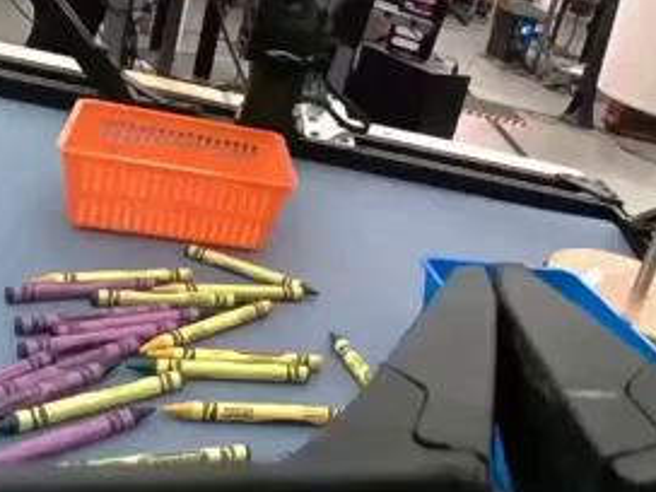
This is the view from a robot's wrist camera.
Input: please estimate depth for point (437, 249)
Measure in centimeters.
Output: about 64.8 centimeters
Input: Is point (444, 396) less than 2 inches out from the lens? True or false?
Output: false
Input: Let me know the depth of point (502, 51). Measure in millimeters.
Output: about 3971 millimeters
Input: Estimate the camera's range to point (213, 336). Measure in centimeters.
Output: about 44.0 centimeters
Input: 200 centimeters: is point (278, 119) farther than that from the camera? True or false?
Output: false
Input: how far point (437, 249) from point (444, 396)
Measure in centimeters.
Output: about 58.4 centimeters
